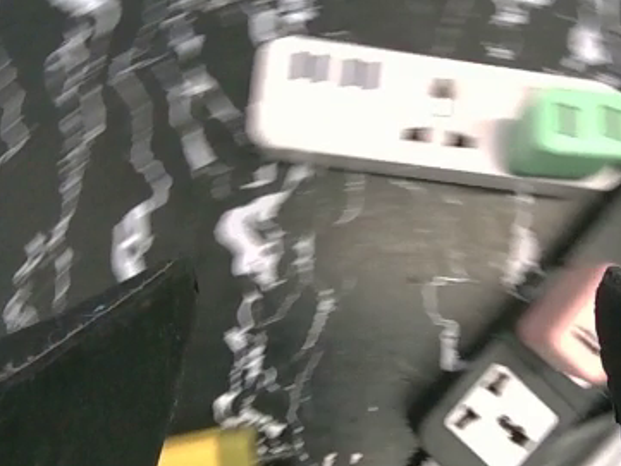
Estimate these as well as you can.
In an image editor, if I drag the green plug horizontally until it overlaps the gripper, which direction, right or left, do I drag?
Left
To turn away from the green plug, should the wrist camera pan right or left?
Left
